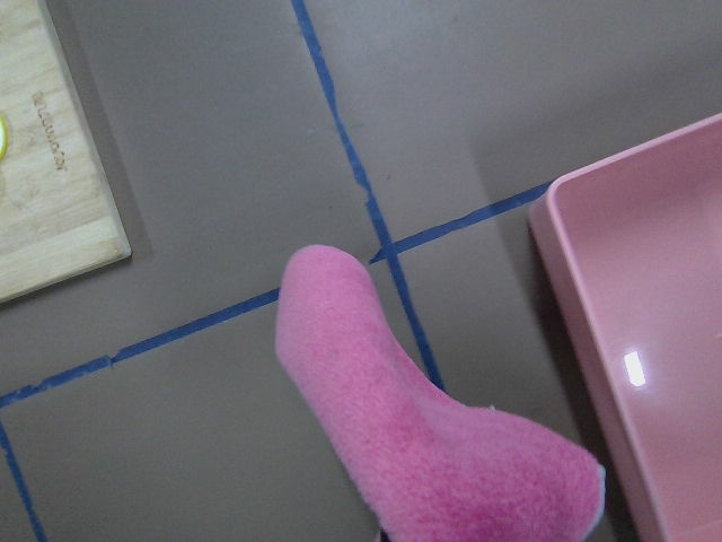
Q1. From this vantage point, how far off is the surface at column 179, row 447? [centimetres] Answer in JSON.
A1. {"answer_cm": 47.1}

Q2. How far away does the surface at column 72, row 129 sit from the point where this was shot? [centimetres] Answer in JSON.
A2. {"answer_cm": 45.2}

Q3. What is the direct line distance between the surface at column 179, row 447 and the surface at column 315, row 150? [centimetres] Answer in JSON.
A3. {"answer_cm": 29.2}

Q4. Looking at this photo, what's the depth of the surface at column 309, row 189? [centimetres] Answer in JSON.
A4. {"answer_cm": 45.0}

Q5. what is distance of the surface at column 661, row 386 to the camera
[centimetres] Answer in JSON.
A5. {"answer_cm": 42.5}

